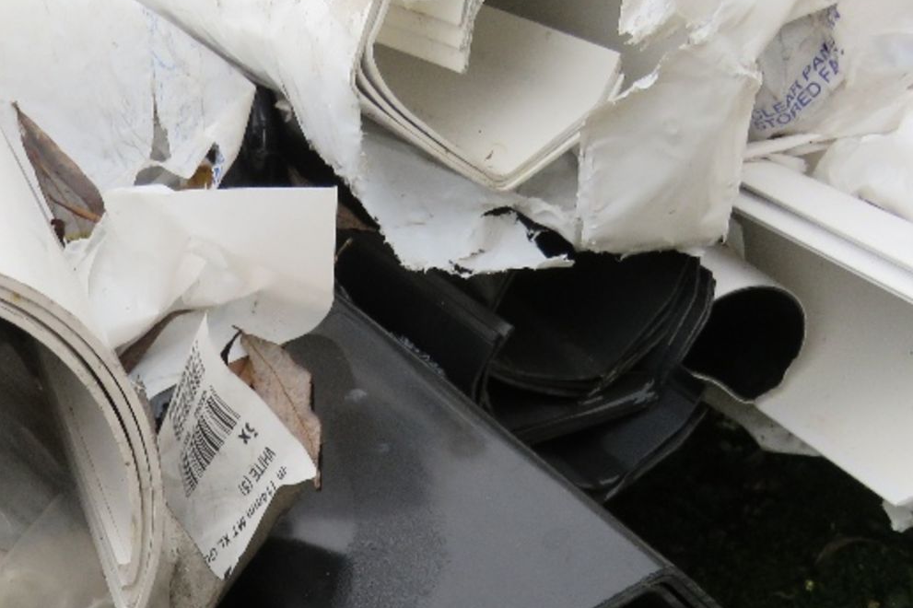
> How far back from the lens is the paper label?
~32.9 cm
